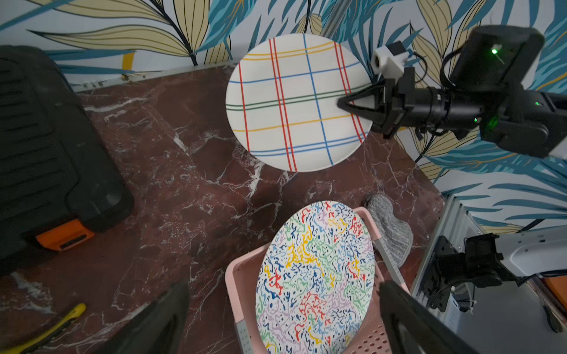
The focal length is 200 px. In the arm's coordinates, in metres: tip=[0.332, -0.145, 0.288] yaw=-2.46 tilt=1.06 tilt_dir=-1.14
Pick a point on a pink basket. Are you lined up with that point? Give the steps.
Pink basket: at (371, 341)
Going straight down, the gripper lands at: (214, 298)
Gap right in the picture ≈ 0.268 m
Gap up in the picture ≈ -0.062 m
Picture right, in the arm's axes = (cos(yaw), sin(yaw)) = (cos(-2.46), sin(-2.46)) = (-0.777, -0.630)
Picture up, in the arm's axes = (-sin(yaw), cos(yaw)) = (0.630, -0.777)
Move = gap right × picture right + gap up × picture up = 0.268 × (-0.777, -0.630) + (-0.062) × (0.630, -0.777) = (-0.247, -0.121) m
New position = tip + move = (0.332, -0.145) + (-0.247, -0.121) = (0.085, -0.266) m
Length of the move = √((-0.247)² + (-0.121)²) = 0.275 m
Lined up (within 0.02 m)? 0.275 ≥ 0.02, so no
